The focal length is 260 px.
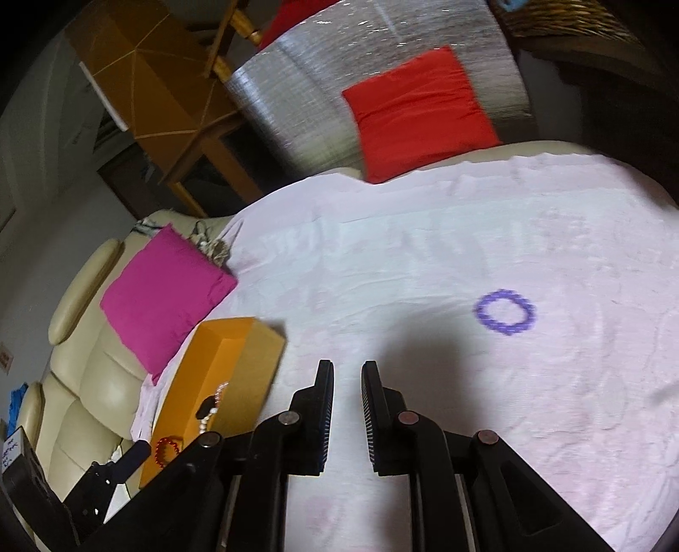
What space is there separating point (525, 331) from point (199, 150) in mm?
1127

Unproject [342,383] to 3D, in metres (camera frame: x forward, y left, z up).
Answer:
(0.274, 0.002, -0.091)

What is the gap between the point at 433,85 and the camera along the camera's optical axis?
530 millimetres

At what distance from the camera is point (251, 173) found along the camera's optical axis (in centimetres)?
92.2

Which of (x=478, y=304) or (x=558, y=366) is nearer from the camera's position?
(x=558, y=366)

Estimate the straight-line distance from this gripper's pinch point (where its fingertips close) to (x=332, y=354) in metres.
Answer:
0.182

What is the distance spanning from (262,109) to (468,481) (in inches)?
46.23

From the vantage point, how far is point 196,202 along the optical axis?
3.436ft

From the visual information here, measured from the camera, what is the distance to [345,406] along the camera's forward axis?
25.3cm

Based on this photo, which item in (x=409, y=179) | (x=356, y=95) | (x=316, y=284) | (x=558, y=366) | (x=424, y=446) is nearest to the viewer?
(x=424, y=446)

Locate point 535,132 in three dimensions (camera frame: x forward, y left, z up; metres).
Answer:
(0.575, -0.663, 0.576)

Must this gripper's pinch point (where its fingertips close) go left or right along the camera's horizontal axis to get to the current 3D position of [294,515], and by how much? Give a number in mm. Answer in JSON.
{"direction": "left", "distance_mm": 51}

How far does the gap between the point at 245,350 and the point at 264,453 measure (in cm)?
26.6

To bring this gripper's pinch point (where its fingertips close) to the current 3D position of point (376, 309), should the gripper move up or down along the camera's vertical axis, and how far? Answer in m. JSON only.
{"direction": "up", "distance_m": 0.024}

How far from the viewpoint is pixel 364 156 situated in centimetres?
70.0

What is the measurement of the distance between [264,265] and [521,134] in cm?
95.0

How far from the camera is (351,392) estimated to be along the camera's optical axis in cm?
26.1

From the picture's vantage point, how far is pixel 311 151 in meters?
0.952

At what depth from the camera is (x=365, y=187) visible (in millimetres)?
608

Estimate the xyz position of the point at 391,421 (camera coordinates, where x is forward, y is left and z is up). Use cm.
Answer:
(8.0, -1.6, -4.1)

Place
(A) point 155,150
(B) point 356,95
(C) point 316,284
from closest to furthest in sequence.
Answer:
(C) point 316,284, (B) point 356,95, (A) point 155,150

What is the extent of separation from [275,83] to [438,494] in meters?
1.125

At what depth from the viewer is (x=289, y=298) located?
447 mm

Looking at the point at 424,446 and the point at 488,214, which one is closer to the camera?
the point at 424,446

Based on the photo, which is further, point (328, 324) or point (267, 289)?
point (267, 289)

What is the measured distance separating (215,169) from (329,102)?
52.6 cm

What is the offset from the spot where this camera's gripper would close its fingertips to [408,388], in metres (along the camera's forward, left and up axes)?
(0.101, -0.060, -0.047)
